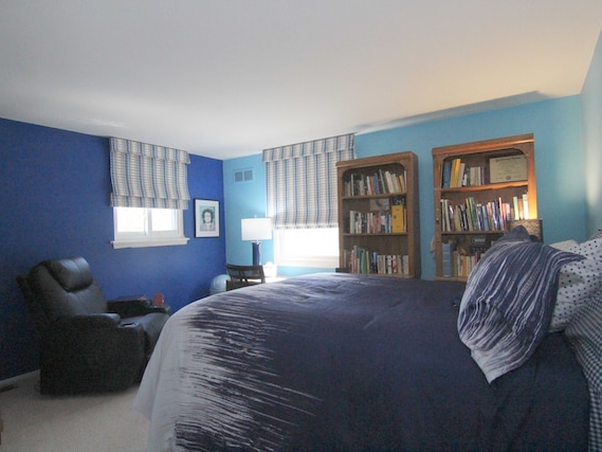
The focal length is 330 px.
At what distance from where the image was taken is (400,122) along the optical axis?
3391 millimetres

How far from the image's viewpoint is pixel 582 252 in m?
1.09

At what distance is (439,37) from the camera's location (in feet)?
6.19

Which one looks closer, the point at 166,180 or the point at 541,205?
the point at 541,205

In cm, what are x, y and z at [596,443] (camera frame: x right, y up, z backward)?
(68, -50, -74)

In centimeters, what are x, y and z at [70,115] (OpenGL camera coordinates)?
(-207, 99, -297)

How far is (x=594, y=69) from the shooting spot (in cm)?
213

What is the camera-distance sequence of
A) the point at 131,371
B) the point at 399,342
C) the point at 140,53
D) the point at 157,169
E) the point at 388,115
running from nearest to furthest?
the point at 399,342 < the point at 140,53 < the point at 131,371 < the point at 388,115 < the point at 157,169

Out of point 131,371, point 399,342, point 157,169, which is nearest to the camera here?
point 399,342

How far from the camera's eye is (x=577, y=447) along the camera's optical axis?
75 cm

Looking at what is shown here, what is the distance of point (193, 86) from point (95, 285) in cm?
214

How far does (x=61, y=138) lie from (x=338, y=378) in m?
3.66

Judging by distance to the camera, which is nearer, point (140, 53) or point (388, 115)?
point (140, 53)

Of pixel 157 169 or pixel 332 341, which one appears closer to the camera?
pixel 332 341

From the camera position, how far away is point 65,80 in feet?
7.58

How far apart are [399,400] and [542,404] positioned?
35 cm

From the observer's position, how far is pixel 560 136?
284 centimetres

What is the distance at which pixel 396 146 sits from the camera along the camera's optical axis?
3601mm

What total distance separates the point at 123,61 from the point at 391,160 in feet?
7.91

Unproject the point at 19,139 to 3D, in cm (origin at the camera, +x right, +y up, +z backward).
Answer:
(-258, 79, -304)

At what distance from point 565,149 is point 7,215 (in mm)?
4958

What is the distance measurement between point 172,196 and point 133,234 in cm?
66

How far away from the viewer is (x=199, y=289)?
15.1 ft
